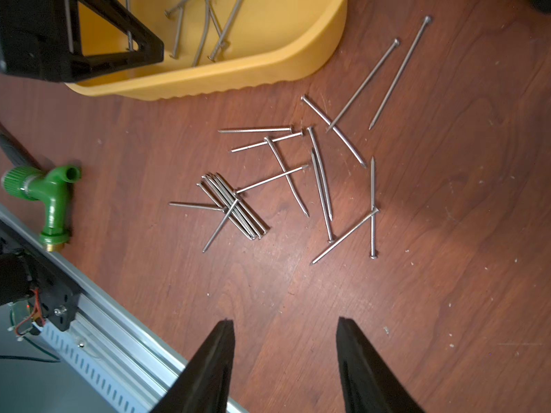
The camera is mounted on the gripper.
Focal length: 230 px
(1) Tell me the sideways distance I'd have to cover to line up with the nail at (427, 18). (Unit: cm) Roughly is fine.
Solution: Right: 9 centimeters.
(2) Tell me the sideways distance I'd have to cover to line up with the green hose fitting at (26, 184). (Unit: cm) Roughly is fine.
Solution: Left: 31 centimeters.
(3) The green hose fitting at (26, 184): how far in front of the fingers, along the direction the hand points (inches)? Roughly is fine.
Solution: ~8 inches.
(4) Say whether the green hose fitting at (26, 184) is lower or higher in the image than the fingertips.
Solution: Higher.
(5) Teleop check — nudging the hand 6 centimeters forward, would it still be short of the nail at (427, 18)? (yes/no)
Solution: Yes.
